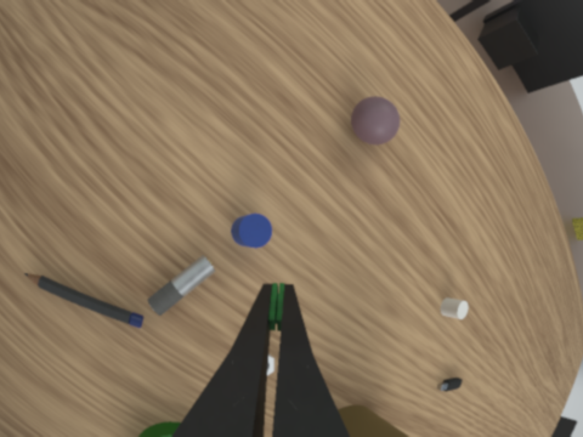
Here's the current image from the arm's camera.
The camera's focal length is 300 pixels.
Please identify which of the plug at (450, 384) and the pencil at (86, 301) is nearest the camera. The pencil.
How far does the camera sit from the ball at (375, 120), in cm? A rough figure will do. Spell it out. Twenty-three centimetres.
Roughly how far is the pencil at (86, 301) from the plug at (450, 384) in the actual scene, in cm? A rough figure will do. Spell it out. Thirty-seven centimetres.
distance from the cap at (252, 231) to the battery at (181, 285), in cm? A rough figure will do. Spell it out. Six centimetres.
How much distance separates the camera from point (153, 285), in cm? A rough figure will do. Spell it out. Nineteen centimetres.
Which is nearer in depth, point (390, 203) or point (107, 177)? Point (107, 177).
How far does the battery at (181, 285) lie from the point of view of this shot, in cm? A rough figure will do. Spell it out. Nineteen centimetres.
